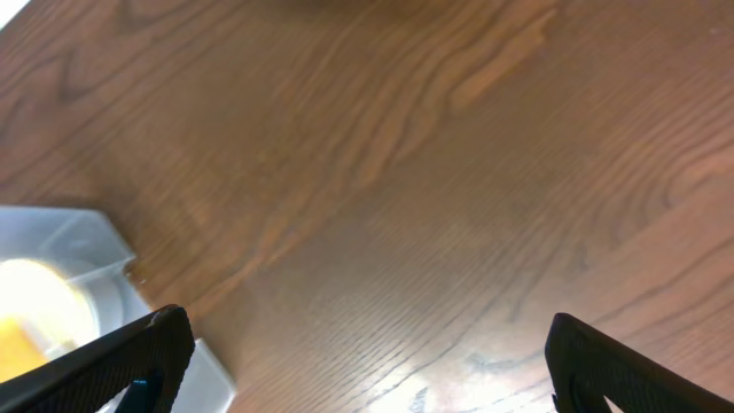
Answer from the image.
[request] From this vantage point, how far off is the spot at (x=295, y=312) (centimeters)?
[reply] ~35.0 cm
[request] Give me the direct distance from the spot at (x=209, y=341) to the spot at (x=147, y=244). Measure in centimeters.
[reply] ~11.2 cm
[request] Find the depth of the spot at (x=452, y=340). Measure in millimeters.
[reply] ~336 mm
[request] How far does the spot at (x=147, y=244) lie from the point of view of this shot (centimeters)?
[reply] ~36.2 cm
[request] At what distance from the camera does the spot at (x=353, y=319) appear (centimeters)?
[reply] ~34.5 cm
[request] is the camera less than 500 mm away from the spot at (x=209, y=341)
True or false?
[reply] true
